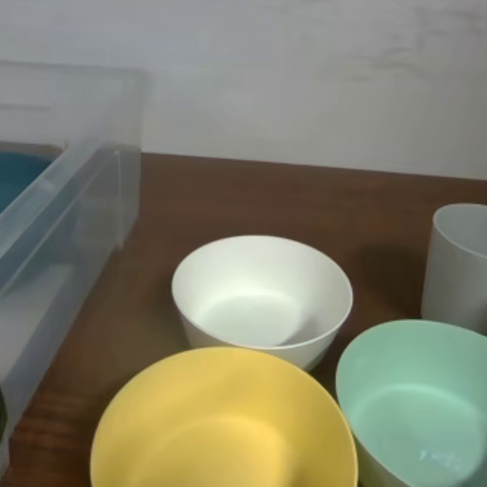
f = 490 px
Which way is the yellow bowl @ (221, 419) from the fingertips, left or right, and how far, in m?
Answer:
Just about 0.011 m left.
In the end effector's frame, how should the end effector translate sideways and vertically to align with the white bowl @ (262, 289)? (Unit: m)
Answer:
It's 0.016 m right and 0.141 m down.
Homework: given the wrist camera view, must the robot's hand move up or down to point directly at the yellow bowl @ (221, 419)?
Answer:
That's a move down.
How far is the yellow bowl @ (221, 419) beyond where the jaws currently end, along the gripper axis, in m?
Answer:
Roughly 0.133 m ahead of the tips.
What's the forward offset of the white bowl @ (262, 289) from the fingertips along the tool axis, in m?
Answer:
Still 0.250 m.
